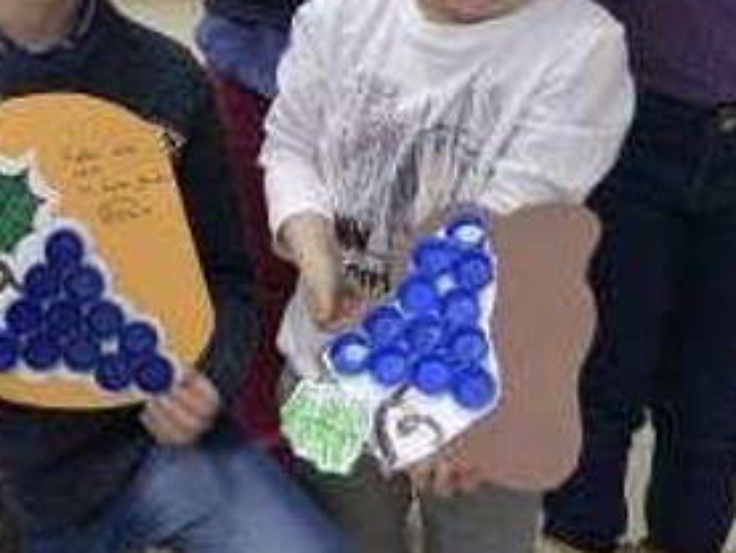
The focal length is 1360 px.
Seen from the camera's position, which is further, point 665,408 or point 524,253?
point 665,408

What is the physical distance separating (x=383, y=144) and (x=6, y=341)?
39cm

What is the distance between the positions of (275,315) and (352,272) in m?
0.38

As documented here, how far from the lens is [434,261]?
1.16 metres

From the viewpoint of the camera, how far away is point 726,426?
153 cm

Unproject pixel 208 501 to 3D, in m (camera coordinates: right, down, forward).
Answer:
(-0.16, 0.22, 1.34)

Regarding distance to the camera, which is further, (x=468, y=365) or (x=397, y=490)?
(x=397, y=490)

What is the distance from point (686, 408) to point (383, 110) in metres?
0.52

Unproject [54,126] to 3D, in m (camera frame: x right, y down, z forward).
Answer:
(-0.27, -0.13, 1.16)

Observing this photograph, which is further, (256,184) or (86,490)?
(256,184)

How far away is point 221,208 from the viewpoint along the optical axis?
1.34 m

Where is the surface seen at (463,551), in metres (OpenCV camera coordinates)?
(0.09, 0.28, 1.43)

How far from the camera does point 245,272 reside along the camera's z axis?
53.5 inches

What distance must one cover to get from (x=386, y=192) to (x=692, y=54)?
337mm

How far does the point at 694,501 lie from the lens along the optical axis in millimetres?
1573

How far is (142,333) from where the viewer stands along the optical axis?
1.23m

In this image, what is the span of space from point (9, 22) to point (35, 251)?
22 cm

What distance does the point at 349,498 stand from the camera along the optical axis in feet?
4.70

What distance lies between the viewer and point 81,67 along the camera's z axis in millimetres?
1244

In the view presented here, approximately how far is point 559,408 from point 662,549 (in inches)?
19.6

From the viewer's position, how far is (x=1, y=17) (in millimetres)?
1228
